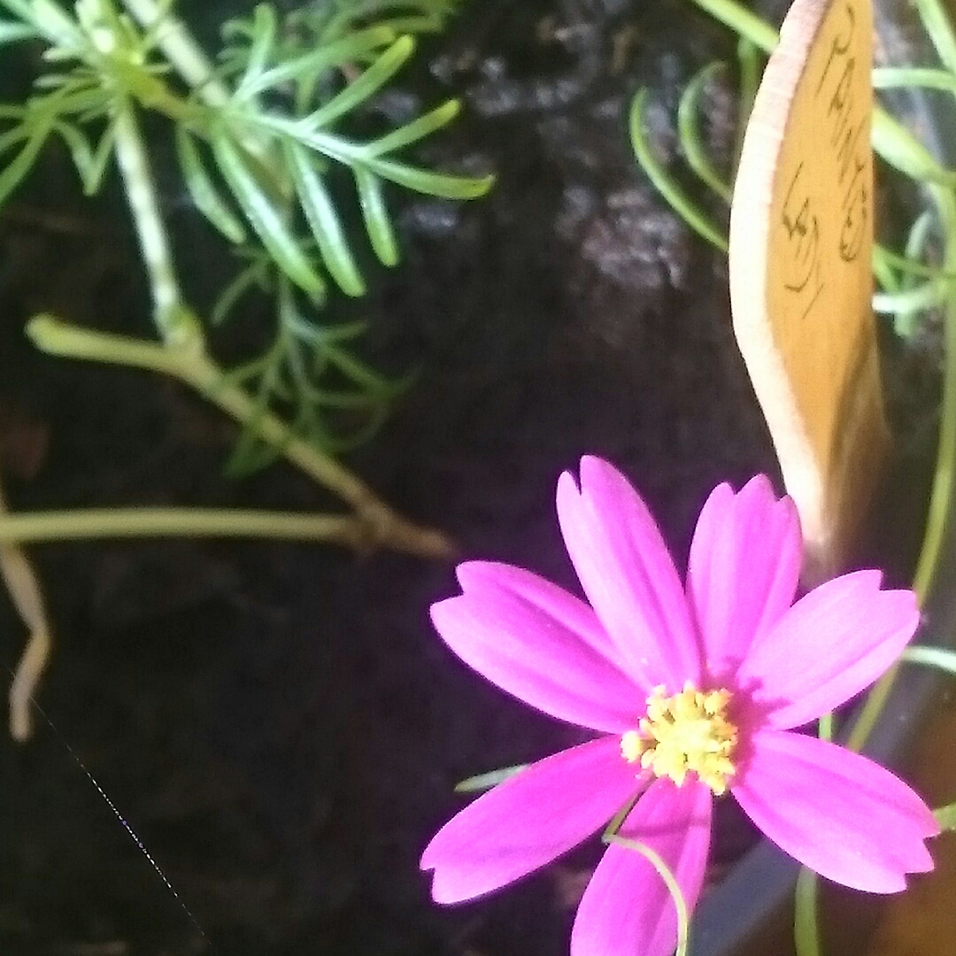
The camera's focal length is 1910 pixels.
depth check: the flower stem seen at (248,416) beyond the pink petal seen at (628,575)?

yes

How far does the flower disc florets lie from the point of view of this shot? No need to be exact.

Estimated at 16 cm.

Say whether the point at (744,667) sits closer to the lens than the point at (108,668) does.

yes

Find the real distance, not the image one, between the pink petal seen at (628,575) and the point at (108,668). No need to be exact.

It comes to 10 cm.

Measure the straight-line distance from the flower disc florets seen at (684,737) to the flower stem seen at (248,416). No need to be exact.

9 cm

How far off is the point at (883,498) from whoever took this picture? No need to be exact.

Approximately 22 cm.

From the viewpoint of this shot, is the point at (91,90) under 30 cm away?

yes

